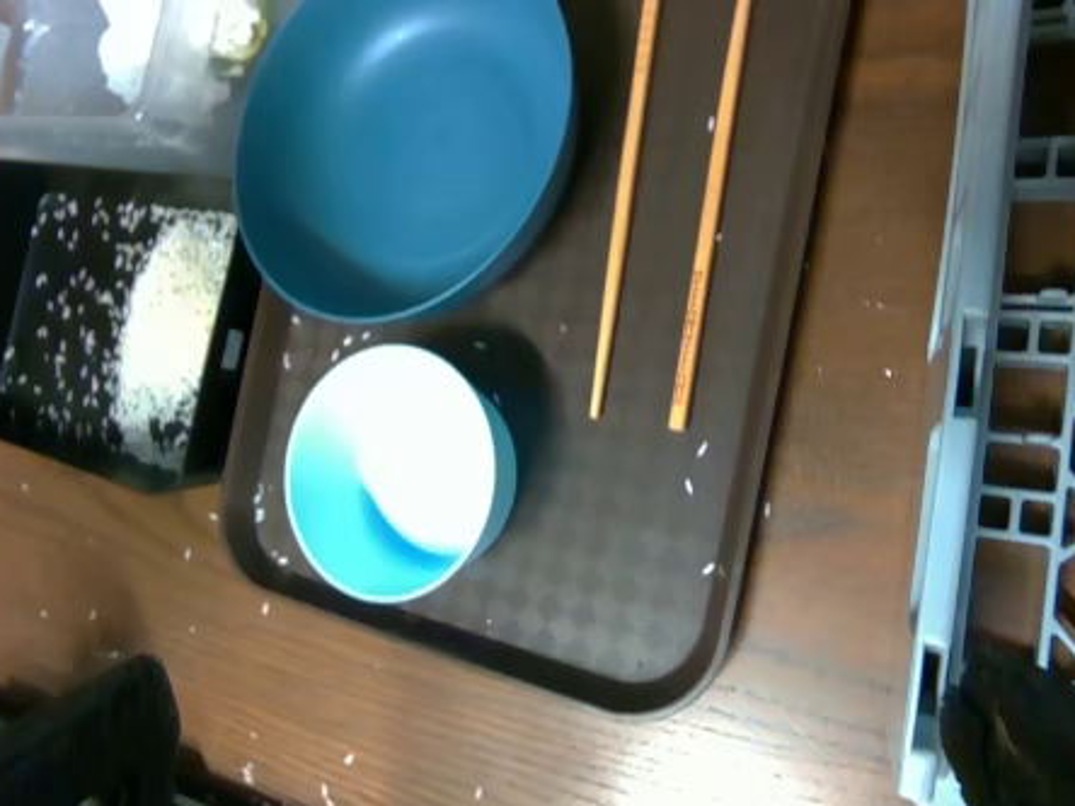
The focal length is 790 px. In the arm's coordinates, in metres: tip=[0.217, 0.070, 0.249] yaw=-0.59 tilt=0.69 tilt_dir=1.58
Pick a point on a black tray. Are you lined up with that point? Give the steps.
Black tray: at (591, 606)
Where the gripper would land, going straight down: (813, 587)
Gap right in the picture ≈ -0.099 m
Gap up in the picture ≈ -0.012 m
Picture right, in the arm's axes = (cos(yaw), sin(yaw)) = (cos(-0.59), sin(-0.59)) = (0.831, -0.556)
Picture up, in the arm's axes = (-sin(yaw), cos(yaw)) = (0.556, 0.831)
Move = gap right * picture right + gap up * picture up = -0.099 * (0.831, -0.556) + (-0.012) * (0.556, 0.831) = (-0.089, 0.045) m
New position = tip + move = (0.217, 0.070) + (-0.089, 0.045) = (0.128, 0.115) m
Length of the move = sqrt((-0.089)^2 + 0.045^2) = 0.100 m
Lined up (within 0.02 m)? 0.100 >= 0.02, so no
